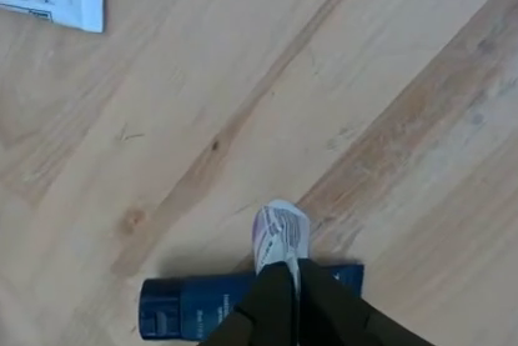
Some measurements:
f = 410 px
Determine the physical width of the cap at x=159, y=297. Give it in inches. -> 0.8 inches.
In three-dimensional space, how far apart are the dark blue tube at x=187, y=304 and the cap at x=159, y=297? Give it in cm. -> 1.4 centimeters.
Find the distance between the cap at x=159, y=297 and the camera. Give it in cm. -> 18.5 centimeters.
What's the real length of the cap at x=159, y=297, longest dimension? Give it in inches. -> 1.1 inches.
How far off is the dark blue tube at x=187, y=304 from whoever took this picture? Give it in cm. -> 18.3 centimeters.
